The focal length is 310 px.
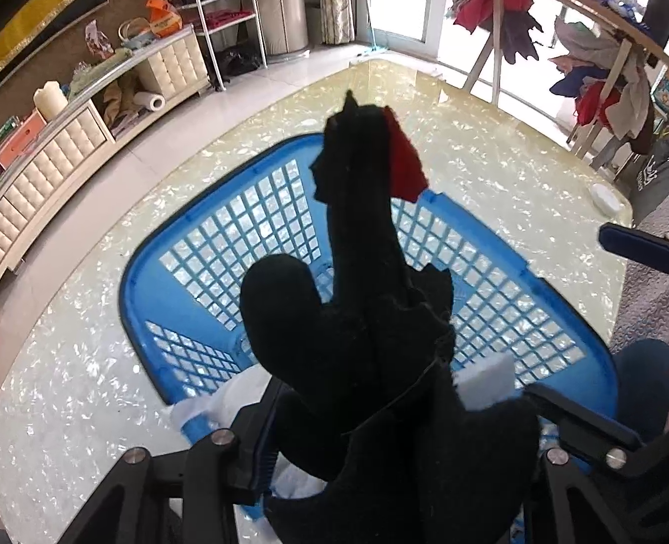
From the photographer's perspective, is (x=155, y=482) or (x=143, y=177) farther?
(x=143, y=177)

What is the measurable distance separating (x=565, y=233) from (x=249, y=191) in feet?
1.17

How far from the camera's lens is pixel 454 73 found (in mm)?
1422

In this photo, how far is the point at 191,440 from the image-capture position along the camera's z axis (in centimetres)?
10.6

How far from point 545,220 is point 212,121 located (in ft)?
4.43

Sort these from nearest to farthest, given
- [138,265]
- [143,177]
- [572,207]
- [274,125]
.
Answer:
[138,265], [572,207], [274,125], [143,177]

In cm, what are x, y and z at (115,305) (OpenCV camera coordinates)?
(-25.8, 3.3, 29.2)

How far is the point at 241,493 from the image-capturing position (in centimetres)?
5.9

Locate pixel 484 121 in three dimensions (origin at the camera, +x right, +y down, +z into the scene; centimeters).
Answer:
(23.6, -24.7, 40.6)

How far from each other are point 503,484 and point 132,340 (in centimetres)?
16.1

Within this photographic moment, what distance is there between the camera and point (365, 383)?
8.4 centimetres

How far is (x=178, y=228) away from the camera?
0.17 m

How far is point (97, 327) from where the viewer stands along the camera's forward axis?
0.914 feet

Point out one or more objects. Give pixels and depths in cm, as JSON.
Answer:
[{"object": "black glove", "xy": [365, 343], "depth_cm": 8.4}, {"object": "blue laundry basket", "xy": [151, 264], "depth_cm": 15.8}]

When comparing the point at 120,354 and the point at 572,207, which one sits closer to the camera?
the point at 120,354

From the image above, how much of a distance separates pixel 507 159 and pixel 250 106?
48.91 inches

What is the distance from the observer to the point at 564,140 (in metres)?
1.16

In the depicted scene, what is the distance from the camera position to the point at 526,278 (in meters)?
0.14
